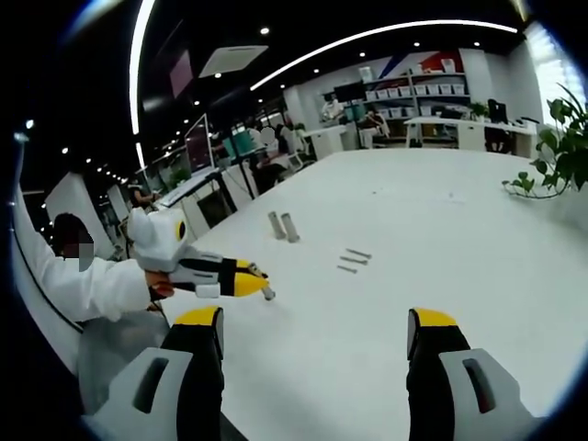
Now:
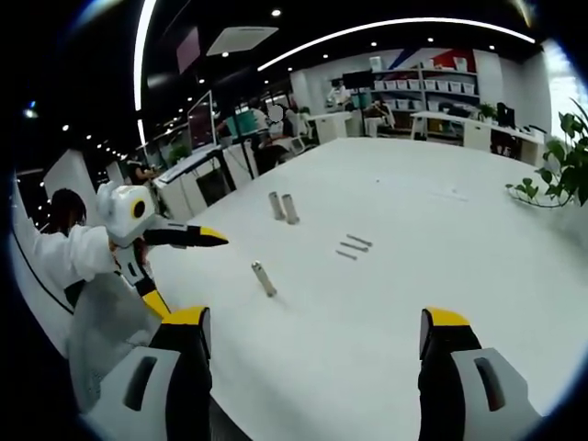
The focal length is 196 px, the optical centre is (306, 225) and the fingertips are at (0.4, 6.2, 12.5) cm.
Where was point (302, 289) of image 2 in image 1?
[306, 305]
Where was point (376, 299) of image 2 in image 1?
[376, 309]
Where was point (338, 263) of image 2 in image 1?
[339, 278]
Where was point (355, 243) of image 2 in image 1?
[354, 257]
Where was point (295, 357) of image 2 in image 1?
[301, 370]
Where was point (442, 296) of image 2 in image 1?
[439, 299]
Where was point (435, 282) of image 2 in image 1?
[432, 287]
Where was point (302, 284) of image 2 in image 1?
[306, 300]
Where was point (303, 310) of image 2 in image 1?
[308, 324]
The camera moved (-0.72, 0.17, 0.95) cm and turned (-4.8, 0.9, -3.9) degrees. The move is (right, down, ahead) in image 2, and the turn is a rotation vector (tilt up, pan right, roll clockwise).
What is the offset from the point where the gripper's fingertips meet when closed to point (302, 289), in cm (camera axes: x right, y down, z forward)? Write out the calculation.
Same point in image 1: (306, 305)
Lens distortion: small
Without the rotation = (306, 305) rotated by (4.8, -0.9, 3.9) degrees = (298, 286)
Parallax in x = 298 - 302 = -4 px, too small to triangulate
Depth by eye ≈ 27.5 cm
Right of the camera ≈ -0.5 cm
Down from the camera ≈ 9.5 cm
From the fingertips = (right, down, depth) - fingertips = (-0.5, 9.5, 27.5) - (0.4, 6.2, 12.5) = (-0.9, 3.3, 15.0) cm
Between the fingers? no
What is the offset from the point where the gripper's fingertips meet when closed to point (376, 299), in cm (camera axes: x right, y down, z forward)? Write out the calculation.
Same point in image 1: (376, 309)
Lens distortion: too large to triangulate
Depth by eye ≈ 23.3 cm
Right of the camera ≈ 9.2 cm
Down from the camera ≈ 9.7 cm
From the fingertips = (right, down, depth) - fingertips = (9.2, 9.7, 23.3) - (0.4, 6.2, 12.5) = (8.8, 3.5, 10.8) cm
Between the fingers? no
